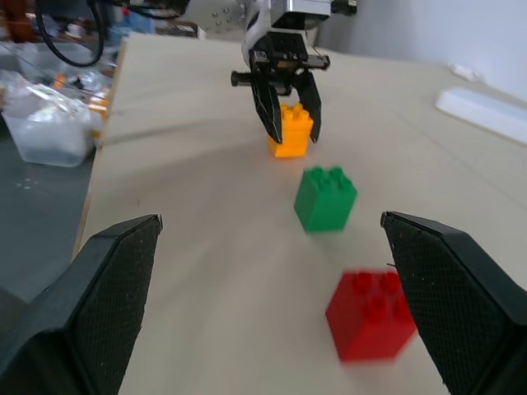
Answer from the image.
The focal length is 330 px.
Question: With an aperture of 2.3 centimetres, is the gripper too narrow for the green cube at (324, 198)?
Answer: Yes.

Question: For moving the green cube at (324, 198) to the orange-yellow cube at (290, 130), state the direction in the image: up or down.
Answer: Up.

